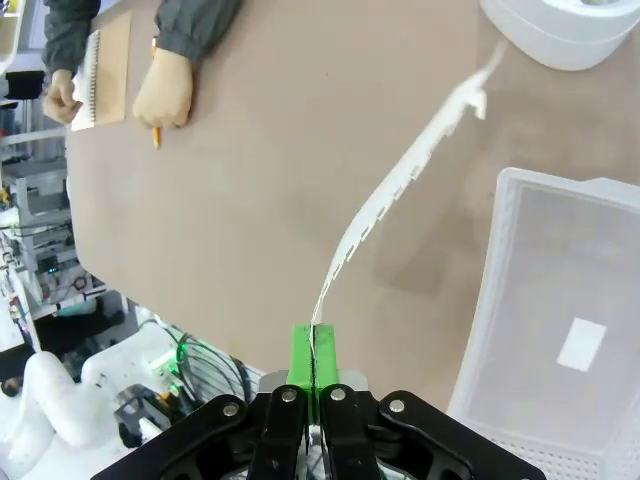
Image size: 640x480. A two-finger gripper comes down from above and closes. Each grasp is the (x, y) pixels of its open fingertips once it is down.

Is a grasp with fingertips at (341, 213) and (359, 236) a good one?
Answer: No

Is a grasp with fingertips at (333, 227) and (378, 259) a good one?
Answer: No

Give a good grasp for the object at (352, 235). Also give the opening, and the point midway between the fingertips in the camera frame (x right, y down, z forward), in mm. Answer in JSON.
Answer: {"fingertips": [[323, 237], [366, 268]], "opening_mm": 57, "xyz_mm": [24, 4, 370]}

